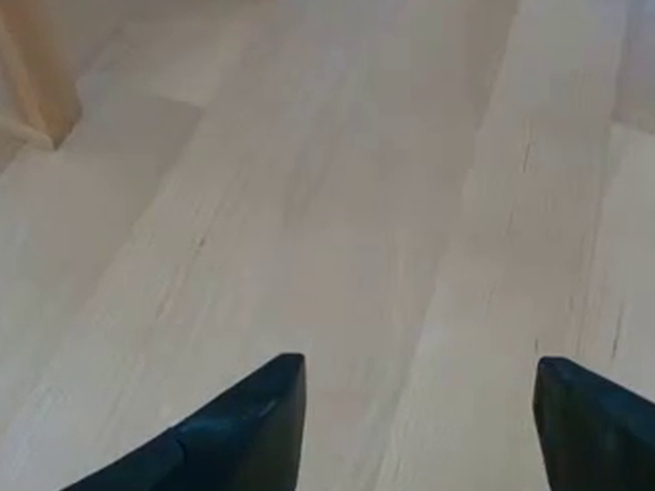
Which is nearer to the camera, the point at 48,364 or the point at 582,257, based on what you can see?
the point at 48,364

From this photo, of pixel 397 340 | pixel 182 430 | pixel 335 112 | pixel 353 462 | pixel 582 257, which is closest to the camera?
pixel 182 430

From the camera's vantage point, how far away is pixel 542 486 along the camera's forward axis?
0.541 ft

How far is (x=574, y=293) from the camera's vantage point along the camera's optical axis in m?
0.199

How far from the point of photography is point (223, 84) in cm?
23.4

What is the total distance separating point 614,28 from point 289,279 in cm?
18.5

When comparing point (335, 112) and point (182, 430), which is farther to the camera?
point (335, 112)

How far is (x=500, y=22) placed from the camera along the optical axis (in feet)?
0.876

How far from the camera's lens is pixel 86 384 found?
6.69 inches

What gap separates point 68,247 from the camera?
7.57 inches

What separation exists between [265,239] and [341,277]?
2.6 centimetres

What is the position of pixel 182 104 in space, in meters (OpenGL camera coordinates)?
(-0.050, 0.048, -0.227)

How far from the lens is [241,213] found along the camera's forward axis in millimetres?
204

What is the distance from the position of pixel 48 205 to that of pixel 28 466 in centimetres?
7.9

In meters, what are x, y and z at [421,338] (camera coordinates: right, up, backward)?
(0.027, -0.027, -0.185)

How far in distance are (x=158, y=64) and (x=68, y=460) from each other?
141mm

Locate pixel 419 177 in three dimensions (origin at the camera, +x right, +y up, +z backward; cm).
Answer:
(3.1, 2.3, -21.8)

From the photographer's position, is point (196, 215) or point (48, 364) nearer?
point (48, 364)

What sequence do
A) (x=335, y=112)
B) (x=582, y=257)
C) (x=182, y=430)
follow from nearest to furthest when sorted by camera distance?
(x=182, y=430) → (x=582, y=257) → (x=335, y=112)

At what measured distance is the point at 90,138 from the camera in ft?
0.705

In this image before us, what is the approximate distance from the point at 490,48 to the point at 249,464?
0.225m

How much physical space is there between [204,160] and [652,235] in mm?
152

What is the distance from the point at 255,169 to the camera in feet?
0.701
